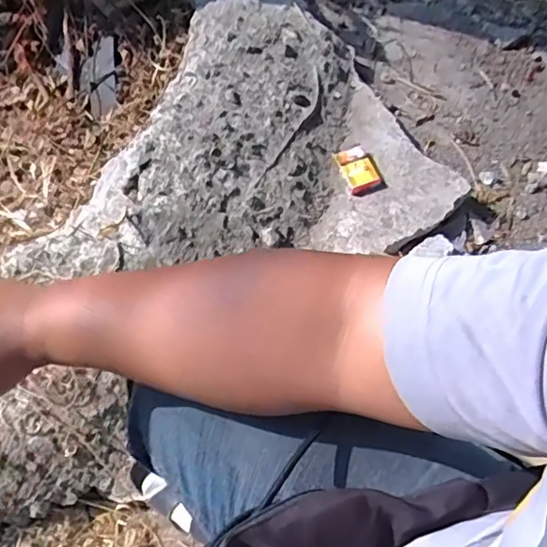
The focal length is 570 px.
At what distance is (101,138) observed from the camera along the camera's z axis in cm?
106.8

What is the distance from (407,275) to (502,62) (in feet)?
3.620

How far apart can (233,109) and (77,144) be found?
32.4 cm

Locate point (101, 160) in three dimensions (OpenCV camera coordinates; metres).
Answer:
(-0.318, -0.208, 1.048)

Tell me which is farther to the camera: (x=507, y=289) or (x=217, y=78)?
(x=217, y=78)

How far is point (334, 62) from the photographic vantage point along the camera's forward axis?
1.085 m

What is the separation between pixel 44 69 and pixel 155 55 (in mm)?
235

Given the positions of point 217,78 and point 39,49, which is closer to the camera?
point 217,78

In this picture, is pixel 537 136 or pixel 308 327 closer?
pixel 308 327

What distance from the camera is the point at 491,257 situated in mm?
323

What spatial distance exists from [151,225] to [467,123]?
671 mm

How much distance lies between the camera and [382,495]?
363 millimetres

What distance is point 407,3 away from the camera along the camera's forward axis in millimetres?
1316

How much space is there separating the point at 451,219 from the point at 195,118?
1.465 ft

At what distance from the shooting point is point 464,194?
37.56 inches

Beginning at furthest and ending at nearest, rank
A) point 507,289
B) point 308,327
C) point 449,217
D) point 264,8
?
1. point 264,8
2. point 449,217
3. point 308,327
4. point 507,289

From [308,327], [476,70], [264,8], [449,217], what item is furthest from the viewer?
[476,70]

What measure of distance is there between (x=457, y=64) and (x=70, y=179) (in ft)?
2.734

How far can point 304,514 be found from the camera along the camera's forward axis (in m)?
0.347

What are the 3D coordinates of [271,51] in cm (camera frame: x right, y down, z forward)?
(-0.5, -39.9, 104.1)

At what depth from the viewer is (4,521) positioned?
68.5 cm

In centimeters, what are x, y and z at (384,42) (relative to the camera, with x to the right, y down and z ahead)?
(23.8, -49.3, 124.6)

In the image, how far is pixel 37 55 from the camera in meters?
1.162
